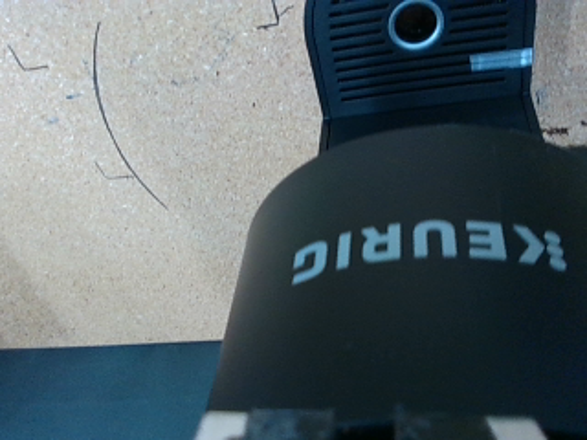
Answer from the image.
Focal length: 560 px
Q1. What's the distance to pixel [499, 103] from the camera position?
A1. It's roughly 31.7 centimeters from the lens.

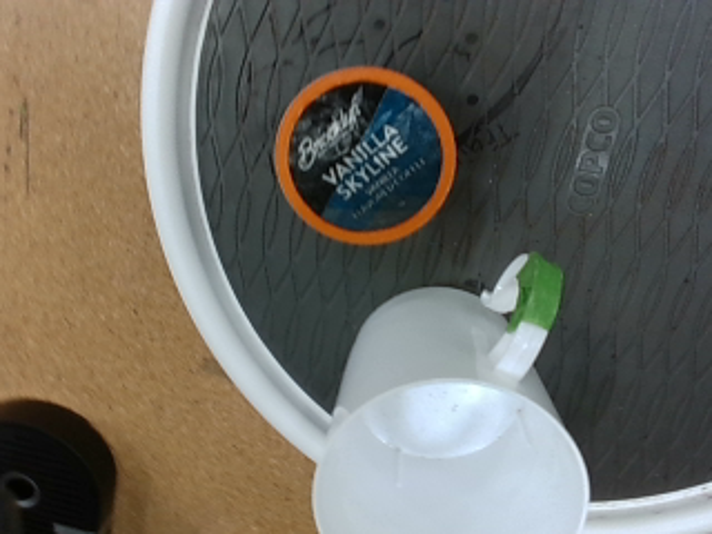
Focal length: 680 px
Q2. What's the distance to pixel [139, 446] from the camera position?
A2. It's roughly 49.8 centimeters from the lens.

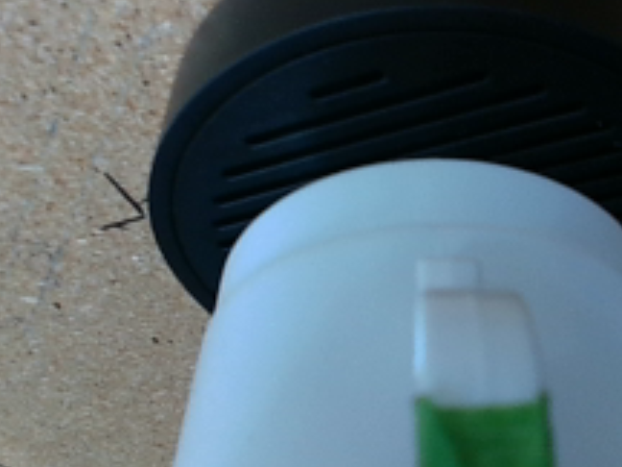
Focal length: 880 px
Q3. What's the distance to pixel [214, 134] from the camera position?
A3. It's roughly 16.6 centimeters from the lens.

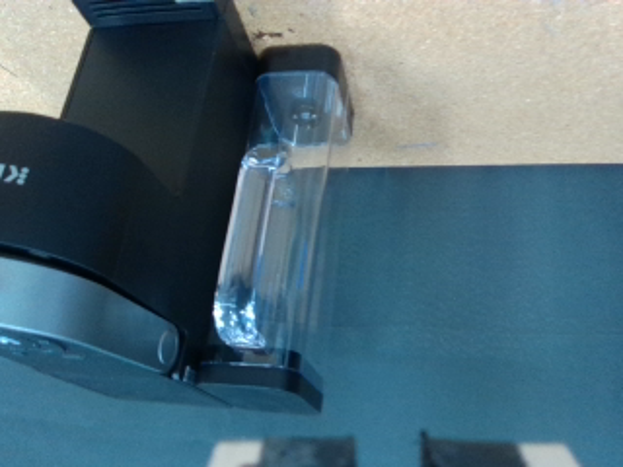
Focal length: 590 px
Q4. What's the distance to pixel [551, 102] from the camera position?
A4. It's roughly 57.1 centimeters from the lens.

